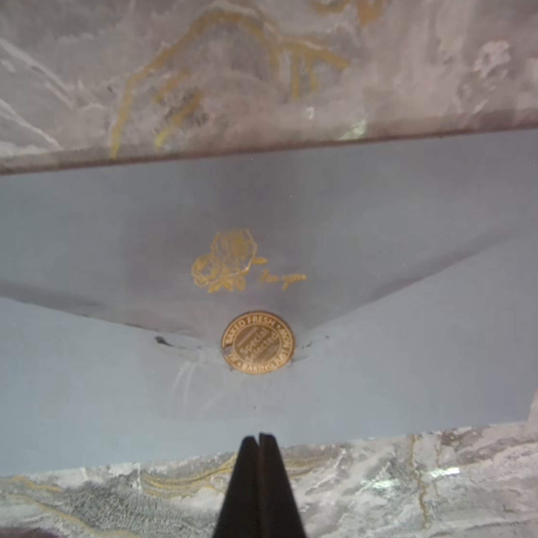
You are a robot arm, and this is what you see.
Query: The round gold seal width?
Result: 25 millimetres
